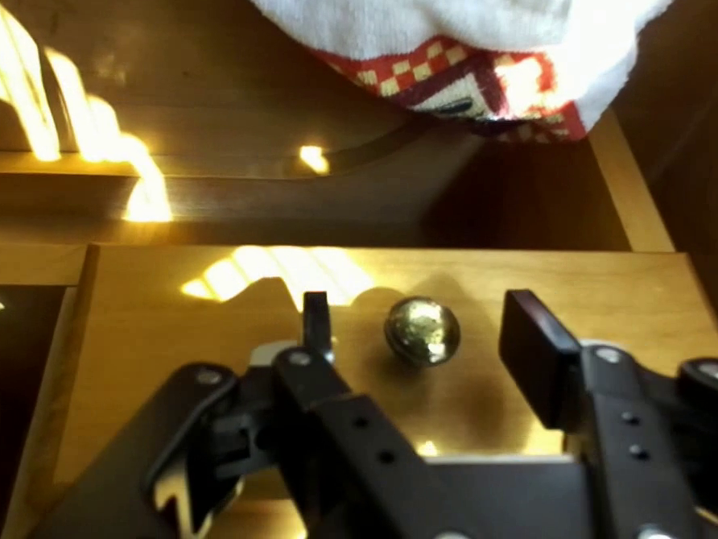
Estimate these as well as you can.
What's the minimum gripper opening that fits around the round metal knob at (x=422, y=326)? Use centimeters.
The true width of the round metal knob at (x=422, y=326) is 2.3 cm.
What distance separates the round metal knob at (x=422, y=326) from the camera? Use centimeters.
The camera is separated from the round metal knob at (x=422, y=326) by 17.3 cm.
